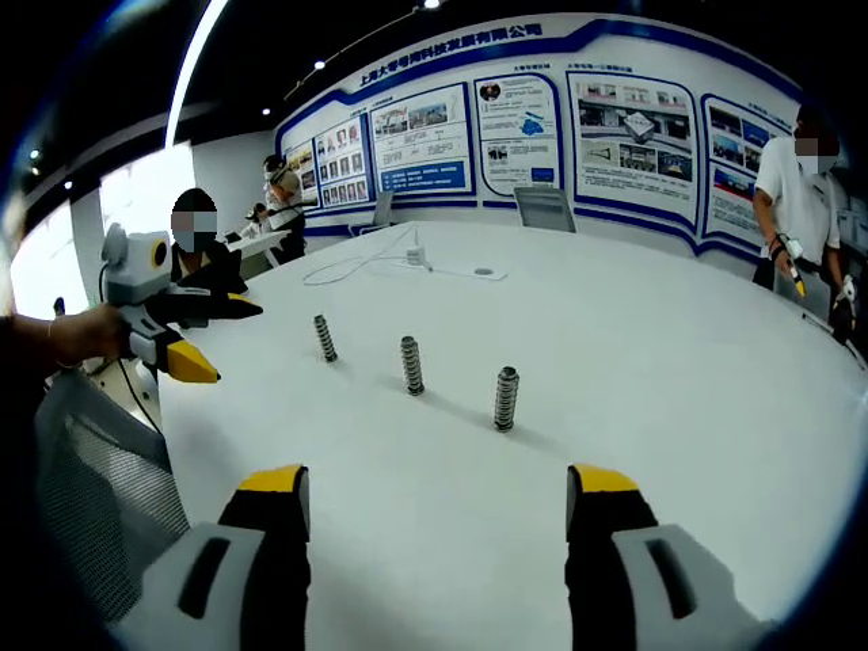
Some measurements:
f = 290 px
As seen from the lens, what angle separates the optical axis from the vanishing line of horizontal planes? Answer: 28°
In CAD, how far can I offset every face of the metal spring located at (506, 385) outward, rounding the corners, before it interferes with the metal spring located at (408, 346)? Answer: 7.7 cm
